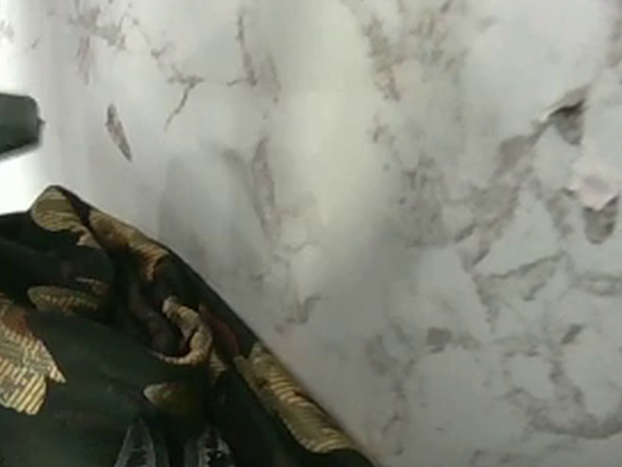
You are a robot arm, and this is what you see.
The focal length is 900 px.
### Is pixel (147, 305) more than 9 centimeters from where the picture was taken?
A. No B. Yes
B

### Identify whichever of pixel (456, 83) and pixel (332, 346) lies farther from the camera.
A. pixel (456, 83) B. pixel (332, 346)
B

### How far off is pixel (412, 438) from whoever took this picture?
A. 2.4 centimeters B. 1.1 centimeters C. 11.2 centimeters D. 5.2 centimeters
C

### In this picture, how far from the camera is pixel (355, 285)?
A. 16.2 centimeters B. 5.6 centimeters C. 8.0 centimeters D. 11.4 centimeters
D

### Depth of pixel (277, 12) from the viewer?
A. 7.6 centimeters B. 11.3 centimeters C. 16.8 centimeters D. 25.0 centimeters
B

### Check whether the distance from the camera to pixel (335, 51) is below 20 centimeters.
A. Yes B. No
A

